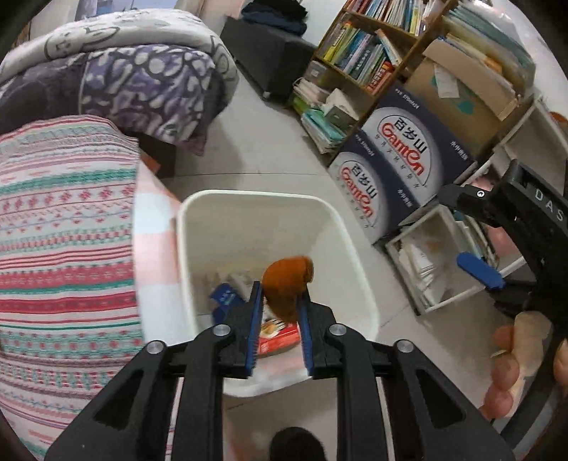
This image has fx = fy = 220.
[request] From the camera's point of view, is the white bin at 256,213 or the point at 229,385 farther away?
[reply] My answer is the white bin at 256,213.
